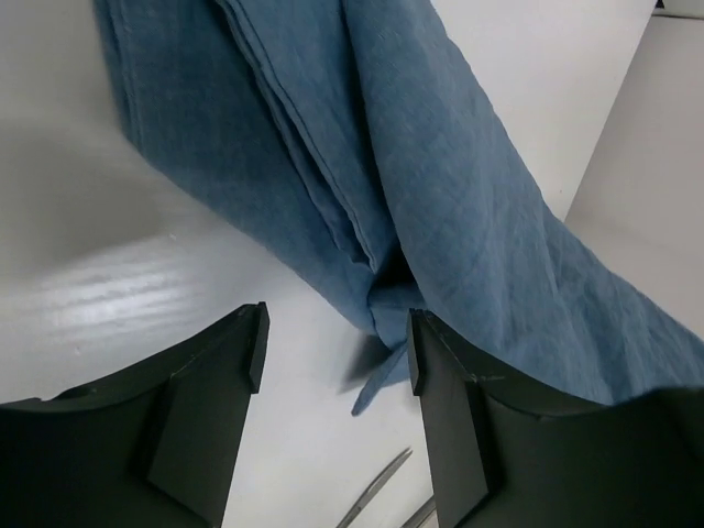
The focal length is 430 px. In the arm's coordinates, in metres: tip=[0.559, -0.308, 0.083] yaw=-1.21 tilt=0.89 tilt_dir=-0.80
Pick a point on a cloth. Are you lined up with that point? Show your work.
Cloth: pixel (440, 165)
Going straight down, the gripper lands at: (242, 261)
Error right in the picture ≈ 0.047 m
Error up in the picture ≈ 0.043 m
Picture right, in the arm's axes = (cos(yaw), sin(yaw)) = (cos(-1.21), sin(-1.21)) = (0.353, -0.936)
Picture up, in the arm's axes = (-sin(yaw), cos(yaw)) = (0.936, 0.353)
Move = error right × picture right + error up × picture up = 0.047 × (0.353, -0.936) + 0.043 × (0.936, 0.353) = (0.057, -0.029) m
Target = tip + move = (0.559, -0.308) + (0.057, -0.029) = (0.616, -0.337) m
Length of the move = √(0.057² + (-0.029)²) = 0.064 m
Lined up (within 0.02 m)? 0.064 ≥ 0.02, so no
